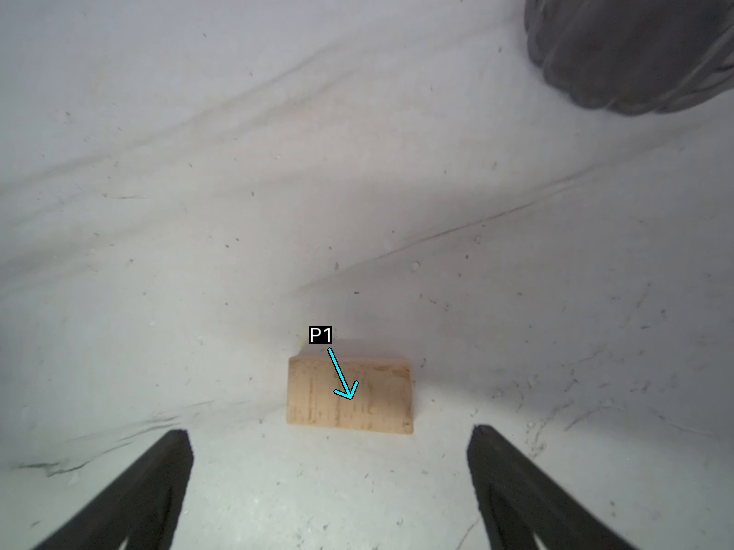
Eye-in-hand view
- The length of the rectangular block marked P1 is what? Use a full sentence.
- Judging from the image, the rectangular block marked P1 is about 2.3 inches long.
